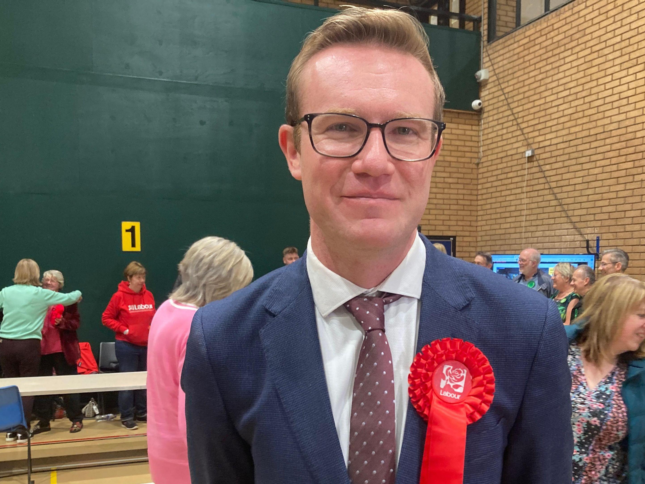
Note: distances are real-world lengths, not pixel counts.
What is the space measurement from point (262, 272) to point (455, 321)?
7351mm

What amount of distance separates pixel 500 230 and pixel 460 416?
836 centimetres

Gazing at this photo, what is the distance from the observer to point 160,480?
2311 mm

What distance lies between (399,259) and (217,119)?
7537 mm

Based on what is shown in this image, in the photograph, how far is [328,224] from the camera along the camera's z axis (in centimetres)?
95

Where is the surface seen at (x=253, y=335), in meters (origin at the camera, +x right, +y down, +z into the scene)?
(-0.13, 0.18, 1.04)

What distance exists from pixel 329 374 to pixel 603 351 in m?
1.86

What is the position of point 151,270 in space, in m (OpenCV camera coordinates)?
(-2.39, 0.40, 7.79)

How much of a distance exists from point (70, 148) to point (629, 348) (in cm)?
725

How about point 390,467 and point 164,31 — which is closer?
point 390,467

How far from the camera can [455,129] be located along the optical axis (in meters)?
9.21

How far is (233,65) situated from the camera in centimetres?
823

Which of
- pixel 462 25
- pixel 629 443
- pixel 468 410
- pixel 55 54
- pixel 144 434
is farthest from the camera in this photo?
pixel 462 25

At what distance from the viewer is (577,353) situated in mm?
2460

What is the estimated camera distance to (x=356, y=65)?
0.95 meters

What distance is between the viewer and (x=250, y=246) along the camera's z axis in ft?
27.1

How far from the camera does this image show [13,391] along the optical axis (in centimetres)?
432

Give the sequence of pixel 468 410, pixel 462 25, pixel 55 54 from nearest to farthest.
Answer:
pixel 468 410, pixel 55 54, pixel 462 25

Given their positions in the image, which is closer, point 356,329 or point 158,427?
point 356,329

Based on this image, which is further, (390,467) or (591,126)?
(591,126)

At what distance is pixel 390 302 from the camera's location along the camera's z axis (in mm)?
1051

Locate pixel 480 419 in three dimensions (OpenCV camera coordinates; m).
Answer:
(0.28, 0.31, 0.95)

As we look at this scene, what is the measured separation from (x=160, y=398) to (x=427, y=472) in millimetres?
1668
